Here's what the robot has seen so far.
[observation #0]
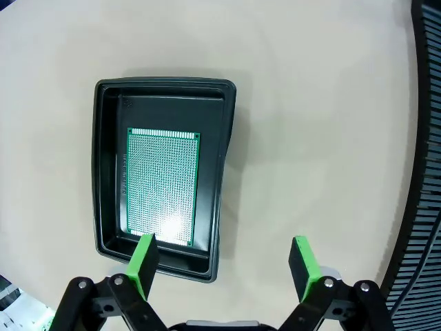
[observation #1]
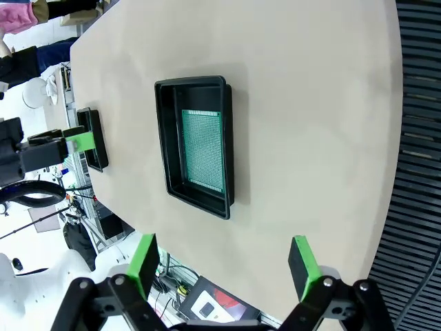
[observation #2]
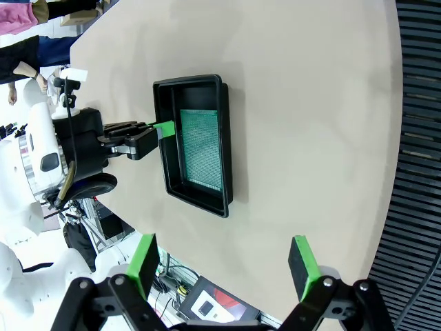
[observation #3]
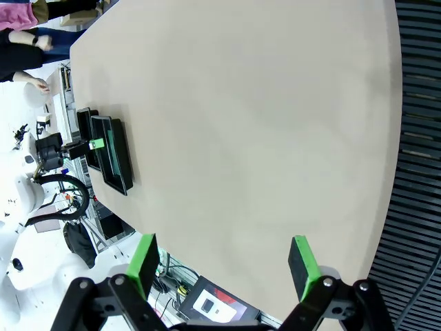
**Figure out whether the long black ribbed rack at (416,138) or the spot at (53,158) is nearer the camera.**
I'd say the long black ribbed rack at (416,138).

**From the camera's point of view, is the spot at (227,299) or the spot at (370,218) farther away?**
I think the spot at (227,299).

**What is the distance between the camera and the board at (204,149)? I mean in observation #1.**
The camera is 36.4 cm from the board at (204,149).

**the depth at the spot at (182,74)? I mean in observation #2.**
Around 34.5 cm.

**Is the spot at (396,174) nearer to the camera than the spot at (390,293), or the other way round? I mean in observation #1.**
Should be the spot at (396,174).

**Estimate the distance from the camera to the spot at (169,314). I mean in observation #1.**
Roughly 108.9 cm.

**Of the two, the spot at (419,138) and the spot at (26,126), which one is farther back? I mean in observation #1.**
The spot at (26,126) is further.

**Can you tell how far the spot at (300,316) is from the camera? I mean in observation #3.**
7.1 cm, roughly.

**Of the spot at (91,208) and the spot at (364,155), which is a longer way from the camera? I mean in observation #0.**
It would be the spot at (91,208).

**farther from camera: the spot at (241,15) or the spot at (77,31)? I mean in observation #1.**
The spot at (77,31) lies farther out.

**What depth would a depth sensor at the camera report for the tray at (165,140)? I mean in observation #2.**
Estimated at 38.1 cm.

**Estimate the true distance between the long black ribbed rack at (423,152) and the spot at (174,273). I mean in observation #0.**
roughly 27.6 cm

